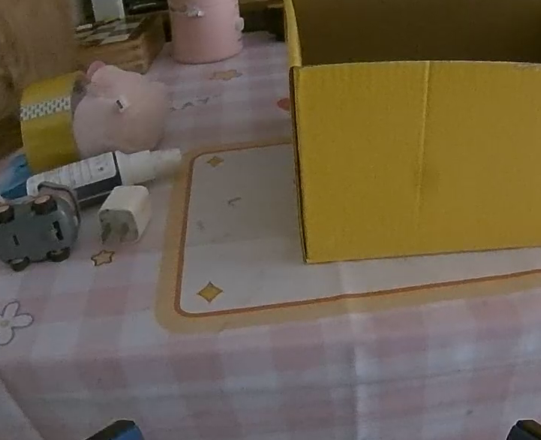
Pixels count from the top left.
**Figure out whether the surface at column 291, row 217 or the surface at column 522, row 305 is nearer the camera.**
The surface at column 522, row 305

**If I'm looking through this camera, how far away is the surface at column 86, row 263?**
34.9 cm

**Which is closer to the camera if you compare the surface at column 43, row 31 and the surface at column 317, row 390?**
The surface at column 317, row 390

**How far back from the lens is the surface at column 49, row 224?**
34.3 cm

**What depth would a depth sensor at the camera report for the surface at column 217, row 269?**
33.0 cm

